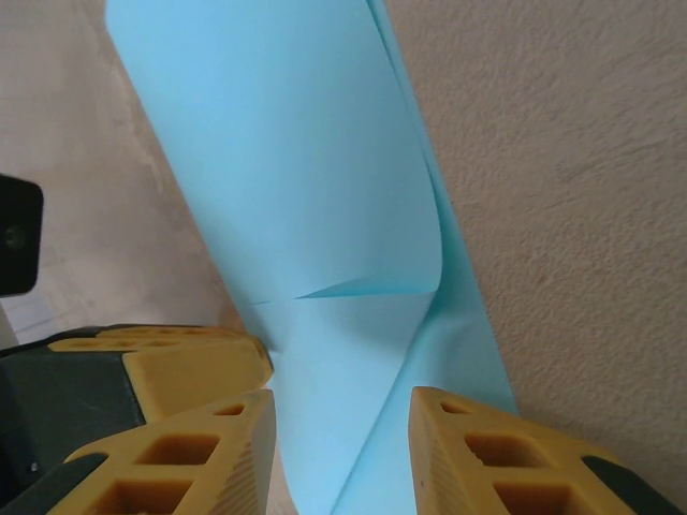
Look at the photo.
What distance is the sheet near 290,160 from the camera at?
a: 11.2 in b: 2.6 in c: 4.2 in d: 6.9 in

c

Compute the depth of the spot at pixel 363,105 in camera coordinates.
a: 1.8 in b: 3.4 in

b

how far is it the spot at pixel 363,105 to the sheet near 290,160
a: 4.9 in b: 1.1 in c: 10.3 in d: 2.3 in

b

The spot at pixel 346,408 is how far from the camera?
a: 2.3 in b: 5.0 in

b

